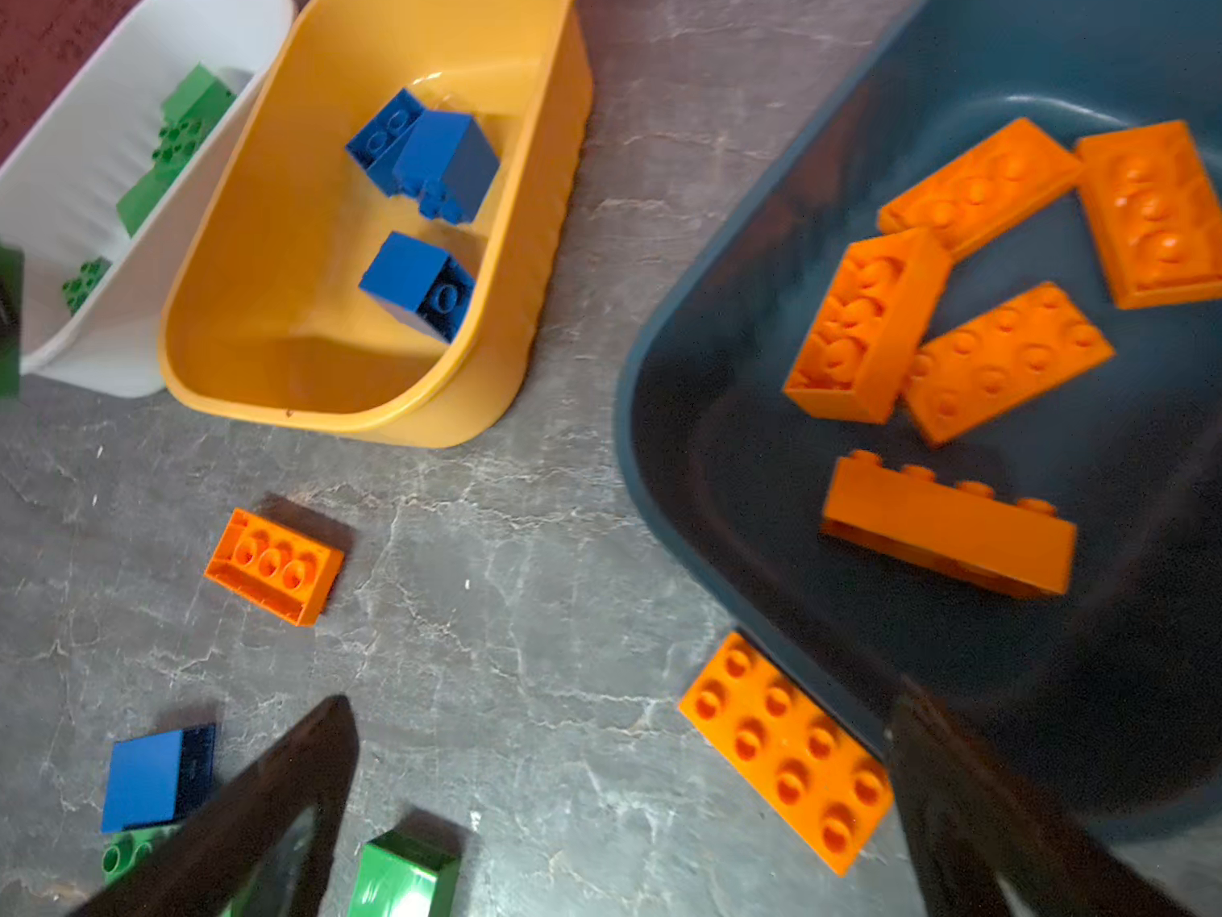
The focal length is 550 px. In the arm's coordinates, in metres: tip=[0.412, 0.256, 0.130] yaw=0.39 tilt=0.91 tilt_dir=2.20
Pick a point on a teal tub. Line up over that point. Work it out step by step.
Teal tub: pixel (646, 487)
Going straight down, the gripper lands at: (697, 697)
Offset right in the image: about -0.003 m
Offset up in the image: about 0.054 m
Image right, in the arm's axes = (cos(yaw), sin(yaw)) = (cos(0.39), sin(0.39)) = (0.925, 0.380)
Image up, in the arm's axes = (-sin(yaw), cos(yaw)) = (-0.380, 0.925)
Move = offset right * image right + offset up * image up = -0.003 * (0.925, 0.380) + 0.054 * (-0.380, 0.925) = (-0.023, 0.049) m
New position = tip + move = (0.412, 0.256) + (-0.023, 0.049) = (0.389, 0.305) m
Length of the move = sqrt((-0.023)^2 + 0.049^2) = 0.054 m
Lined up to begin with (within 0.02 m)? 0.054 >= 0.02, so no
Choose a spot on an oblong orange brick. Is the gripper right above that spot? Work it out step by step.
Oblong orange brick: pixel (787, 752)
Going straight down, the gripper lands at: (697, 697)
Offset right in the image: about 0.028 m
Offset up in the image: about -0.015 m
Image right, in the arm's axes = (cos(yaw), sin(yaw)) = (cos(0.39), sin(0.39)) = (0.925, 0.380)
Image up, in the arm's axes = (-sin(yaw), cos(yaw)) = (-0.380, 0.925)
Move = offset right * image right + offset up * image up = 0.028 * (0.925, 0.380) + (-0.015) * (-0.380, 0.925) = (0.032, -0.003) m
New position = tip + move = (0.412, 0.256) + (0.032, -0.003) = (0.444, 0.253) m
Length of the move = sqrt(0.032^2 + (-0.003)^2) = 0.032 m
Lined up (within 0.02 m)? 0.032 >= 0.02, so no
